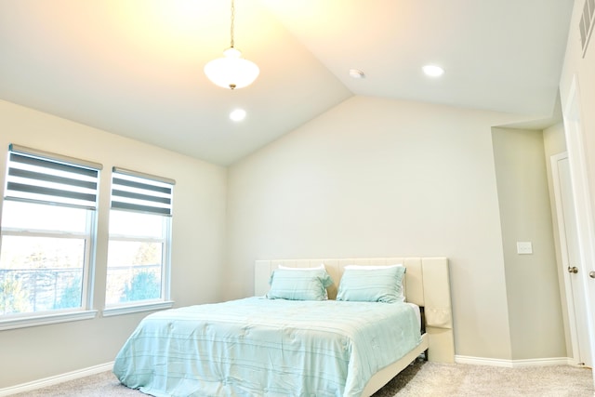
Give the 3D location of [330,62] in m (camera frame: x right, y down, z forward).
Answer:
(0.31, -1.28, 3.83)

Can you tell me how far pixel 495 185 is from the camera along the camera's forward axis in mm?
3848

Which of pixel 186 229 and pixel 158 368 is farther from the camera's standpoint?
pixel 186 229

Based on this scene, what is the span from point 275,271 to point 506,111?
2842mm

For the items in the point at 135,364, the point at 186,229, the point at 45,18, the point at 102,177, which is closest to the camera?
the point at 45,18

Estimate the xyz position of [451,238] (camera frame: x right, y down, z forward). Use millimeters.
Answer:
(1519, 395, 3990)

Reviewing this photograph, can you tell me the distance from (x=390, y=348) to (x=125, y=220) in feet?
9.63

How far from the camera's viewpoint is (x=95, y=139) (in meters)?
3.90

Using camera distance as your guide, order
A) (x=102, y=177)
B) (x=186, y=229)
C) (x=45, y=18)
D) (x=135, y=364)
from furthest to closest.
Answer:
(x=186, y=229) → (x=102, y=177) → (x=135, y=364) → (x=45, y=18)

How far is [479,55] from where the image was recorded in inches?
109

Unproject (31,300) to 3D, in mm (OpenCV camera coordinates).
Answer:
(-2221, 853, 3371)

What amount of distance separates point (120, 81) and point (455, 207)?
10.8ft

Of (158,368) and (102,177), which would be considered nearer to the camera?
(158,368)

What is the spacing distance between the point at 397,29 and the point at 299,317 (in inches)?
82.6

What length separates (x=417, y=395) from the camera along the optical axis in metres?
2.91

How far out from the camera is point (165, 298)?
4566mm

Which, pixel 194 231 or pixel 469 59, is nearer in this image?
pixel 469 59

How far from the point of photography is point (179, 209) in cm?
480

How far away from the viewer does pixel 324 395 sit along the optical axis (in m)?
2.36

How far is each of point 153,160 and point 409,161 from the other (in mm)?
2806

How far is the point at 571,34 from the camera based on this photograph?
2246 millimetres

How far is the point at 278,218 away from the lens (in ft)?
16.5

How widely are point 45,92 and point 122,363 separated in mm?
2265
